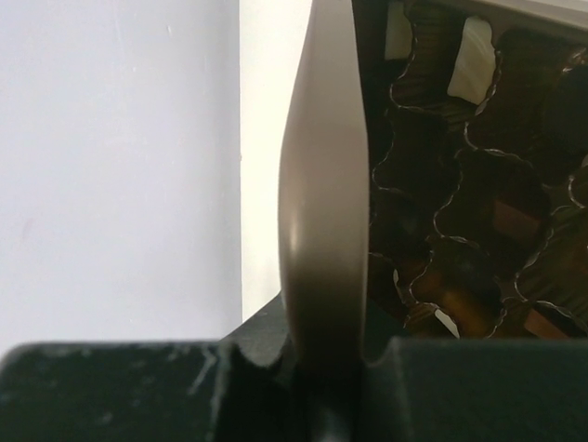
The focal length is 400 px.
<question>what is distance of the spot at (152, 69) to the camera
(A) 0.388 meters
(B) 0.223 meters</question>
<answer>A</answer>
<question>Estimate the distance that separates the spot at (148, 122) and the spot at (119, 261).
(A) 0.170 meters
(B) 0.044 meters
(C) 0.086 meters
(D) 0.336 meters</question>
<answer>A</answer>
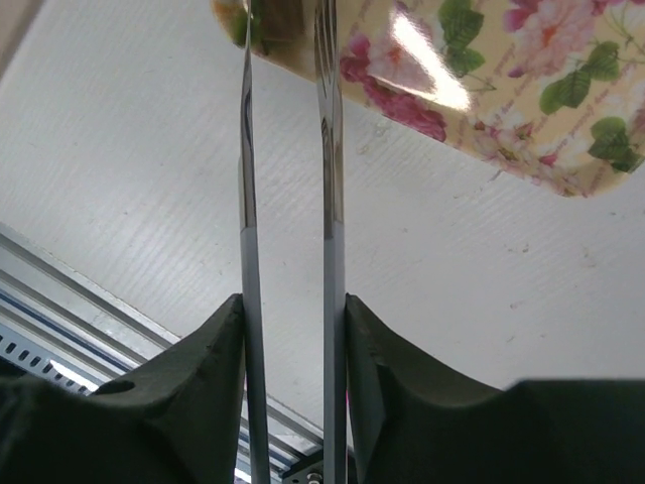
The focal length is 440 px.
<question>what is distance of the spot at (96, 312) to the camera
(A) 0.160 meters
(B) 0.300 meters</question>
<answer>B</answer>
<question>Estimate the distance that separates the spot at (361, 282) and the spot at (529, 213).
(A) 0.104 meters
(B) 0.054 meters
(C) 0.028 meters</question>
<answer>A</answer>
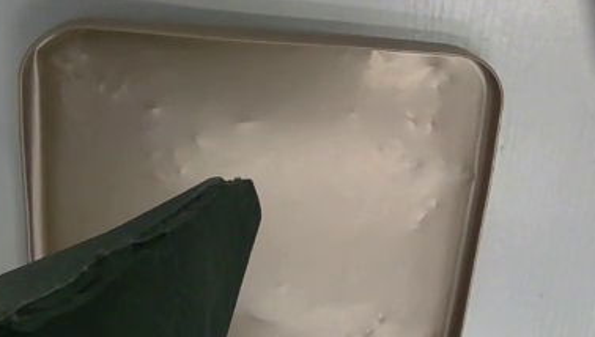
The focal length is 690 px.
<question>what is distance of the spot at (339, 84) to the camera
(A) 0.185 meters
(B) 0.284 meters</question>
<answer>B</answer>
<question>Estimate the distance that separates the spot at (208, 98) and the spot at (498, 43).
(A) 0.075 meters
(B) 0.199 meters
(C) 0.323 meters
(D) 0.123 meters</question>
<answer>D</answer>
